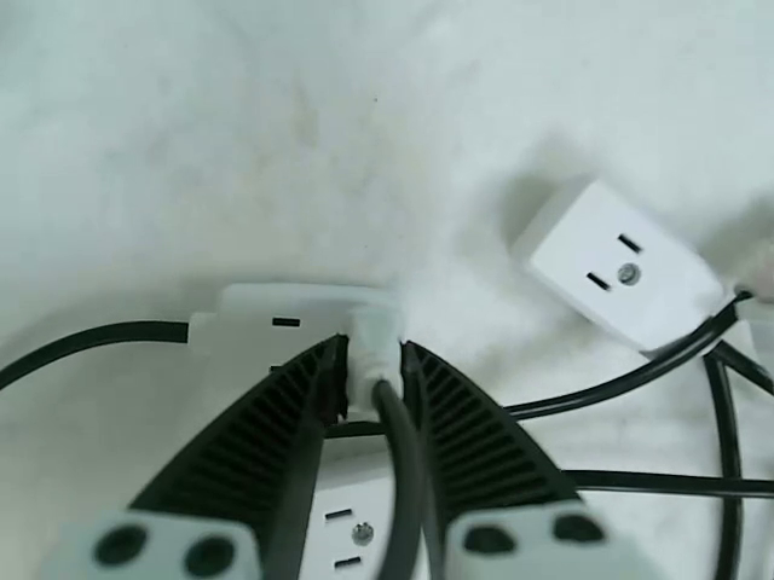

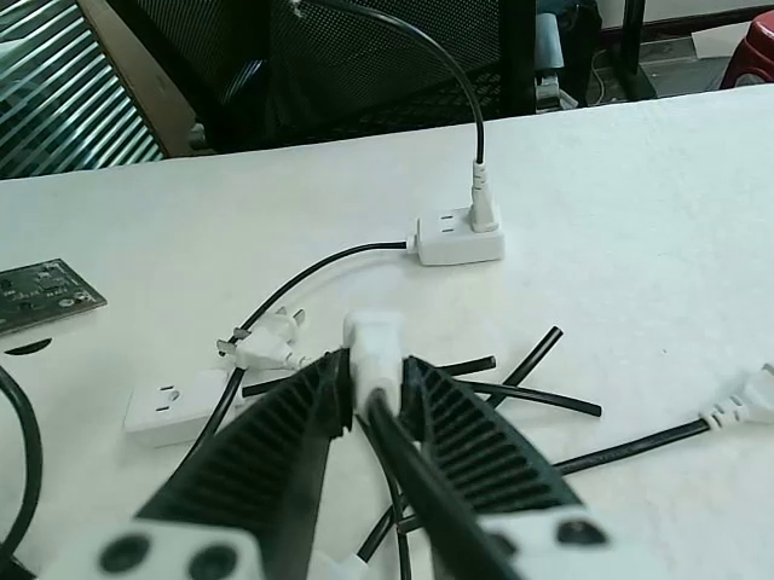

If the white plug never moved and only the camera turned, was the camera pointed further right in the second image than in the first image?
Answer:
yes
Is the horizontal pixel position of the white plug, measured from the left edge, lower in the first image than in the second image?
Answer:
no
